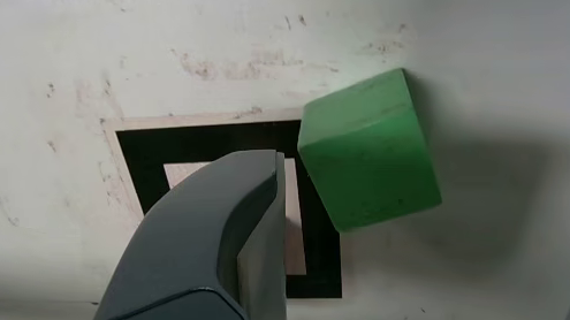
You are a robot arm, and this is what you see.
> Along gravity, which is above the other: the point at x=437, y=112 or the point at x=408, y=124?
the point at x=408, y=124
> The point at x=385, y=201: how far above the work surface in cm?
~3.6 cm
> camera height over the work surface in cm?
~17.3 cm
